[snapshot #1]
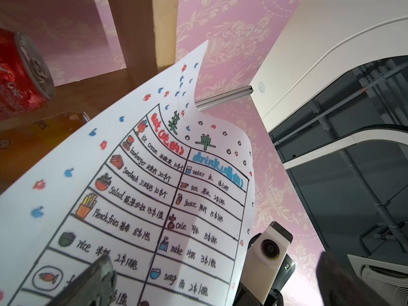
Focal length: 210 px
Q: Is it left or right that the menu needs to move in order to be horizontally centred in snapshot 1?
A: right
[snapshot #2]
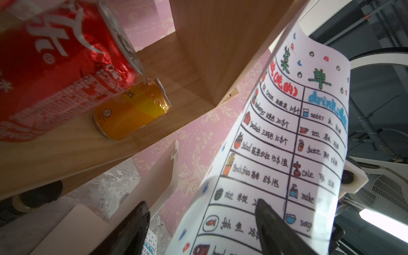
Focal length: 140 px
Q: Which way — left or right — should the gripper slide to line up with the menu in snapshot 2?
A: right
